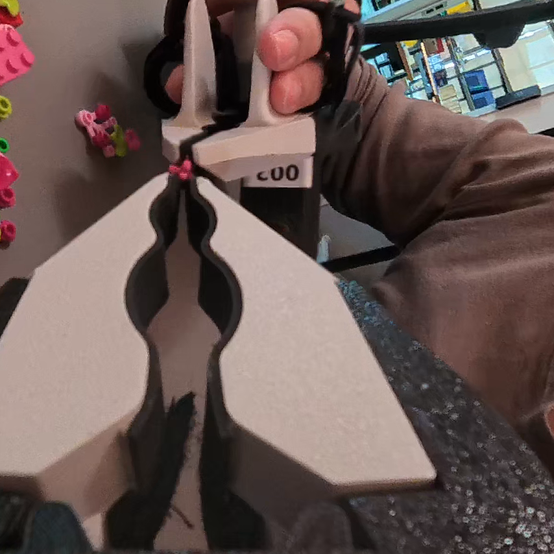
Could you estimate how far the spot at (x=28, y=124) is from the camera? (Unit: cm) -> 18.4 centimeters
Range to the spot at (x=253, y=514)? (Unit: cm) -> 23.5 centimeters
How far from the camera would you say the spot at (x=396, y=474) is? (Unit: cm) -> 7.0 centimeters
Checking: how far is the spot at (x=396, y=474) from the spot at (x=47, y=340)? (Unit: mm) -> 53 millimeters
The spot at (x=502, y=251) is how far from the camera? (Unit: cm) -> 39.0 centimeters
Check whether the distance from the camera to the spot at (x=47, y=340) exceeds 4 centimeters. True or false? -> true
